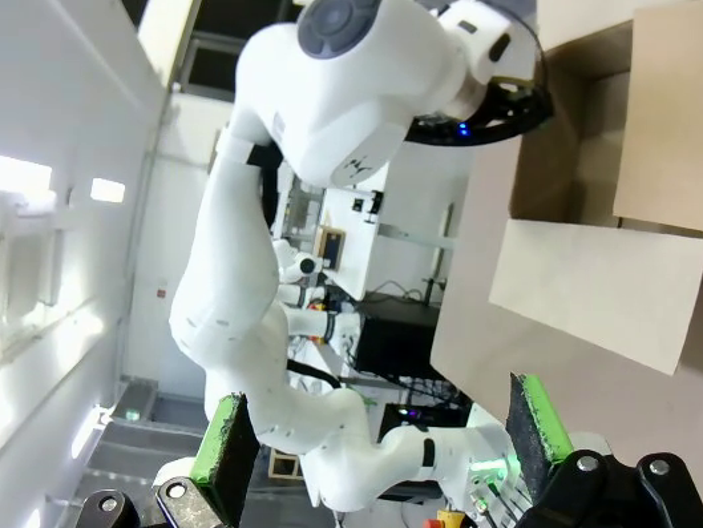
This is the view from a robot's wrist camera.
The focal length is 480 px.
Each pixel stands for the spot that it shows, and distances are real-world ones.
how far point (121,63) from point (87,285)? ~189 cm
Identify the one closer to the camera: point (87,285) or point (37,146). point (37,146)
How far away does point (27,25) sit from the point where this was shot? ~182 cm
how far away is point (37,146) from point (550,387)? ~284 cm
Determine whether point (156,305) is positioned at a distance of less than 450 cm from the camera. no
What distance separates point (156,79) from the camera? ~474 cm
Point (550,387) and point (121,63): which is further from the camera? point (121,63)
